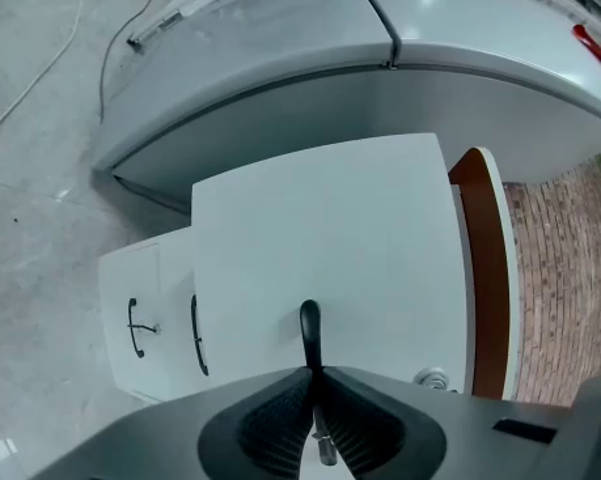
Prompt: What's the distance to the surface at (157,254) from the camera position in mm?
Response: Roughly 319 mm.

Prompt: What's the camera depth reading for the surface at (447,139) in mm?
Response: Looks like 406 mm.

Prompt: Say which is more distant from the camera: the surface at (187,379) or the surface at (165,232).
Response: It's the surface at (165,232).

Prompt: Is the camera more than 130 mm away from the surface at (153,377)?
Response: yep

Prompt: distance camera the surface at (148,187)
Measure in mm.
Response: It's roughly 546 mm from the lens.

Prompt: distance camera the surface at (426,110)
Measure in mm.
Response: I'd estimate 326 mm.

